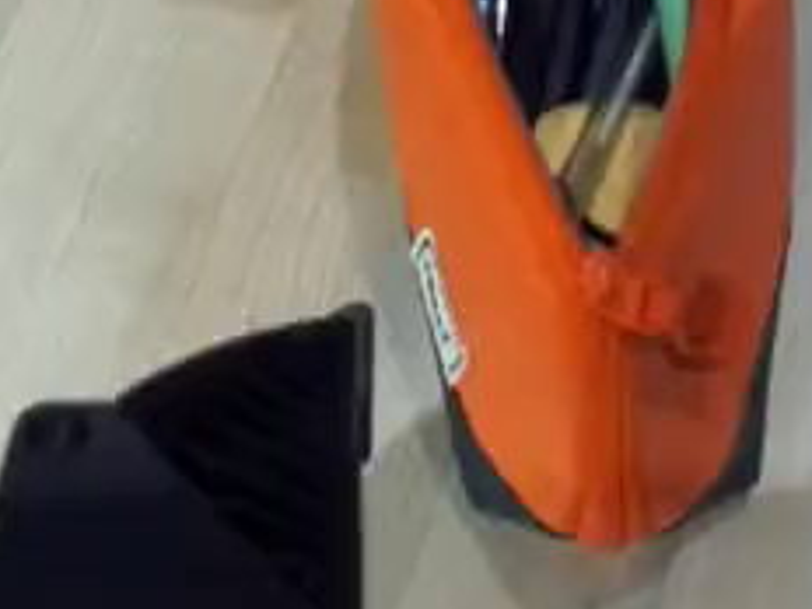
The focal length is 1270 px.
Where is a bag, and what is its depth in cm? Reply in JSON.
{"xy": [603, 330], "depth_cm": 26.3}
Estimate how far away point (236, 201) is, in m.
0.384
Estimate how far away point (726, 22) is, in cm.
27.6
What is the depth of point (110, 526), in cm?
12.6
